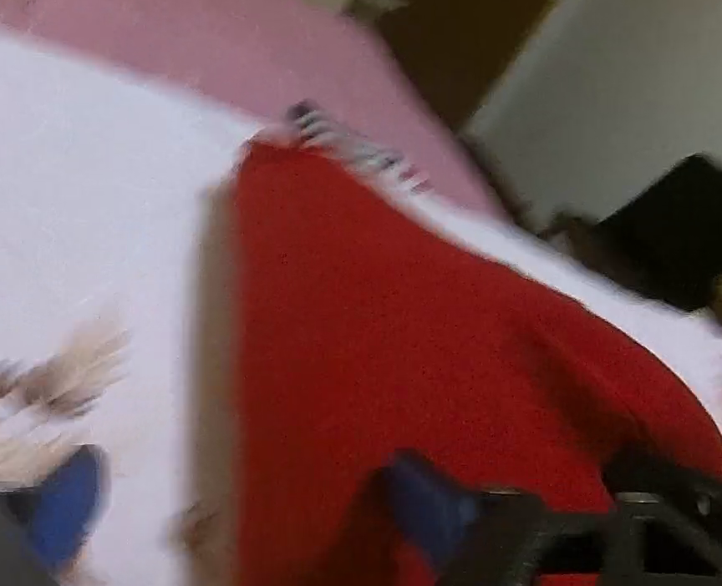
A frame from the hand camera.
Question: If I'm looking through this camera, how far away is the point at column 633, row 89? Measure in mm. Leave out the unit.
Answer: 2680

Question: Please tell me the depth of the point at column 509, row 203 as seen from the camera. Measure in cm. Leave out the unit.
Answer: 318.0

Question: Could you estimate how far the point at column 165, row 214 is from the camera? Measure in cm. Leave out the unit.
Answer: 25.4

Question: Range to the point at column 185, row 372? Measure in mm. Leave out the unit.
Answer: 204

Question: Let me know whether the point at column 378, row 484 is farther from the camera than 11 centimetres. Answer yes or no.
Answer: Yes.

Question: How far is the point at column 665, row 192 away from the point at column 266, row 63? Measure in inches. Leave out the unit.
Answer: 72.1

